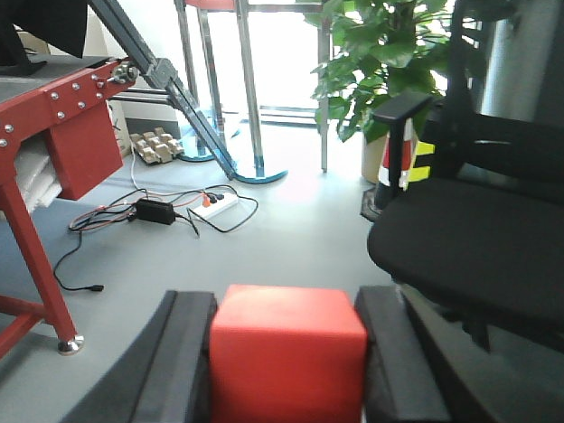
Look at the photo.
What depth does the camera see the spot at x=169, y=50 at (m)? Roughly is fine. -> 2.47 m
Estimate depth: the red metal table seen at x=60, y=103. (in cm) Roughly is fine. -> 121 cm
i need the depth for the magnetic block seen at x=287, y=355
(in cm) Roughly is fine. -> 9 cm
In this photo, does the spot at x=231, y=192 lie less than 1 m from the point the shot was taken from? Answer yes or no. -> No
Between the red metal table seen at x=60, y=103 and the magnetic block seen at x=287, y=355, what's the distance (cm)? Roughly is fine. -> 132 cm
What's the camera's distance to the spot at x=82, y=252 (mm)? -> 1803 mm
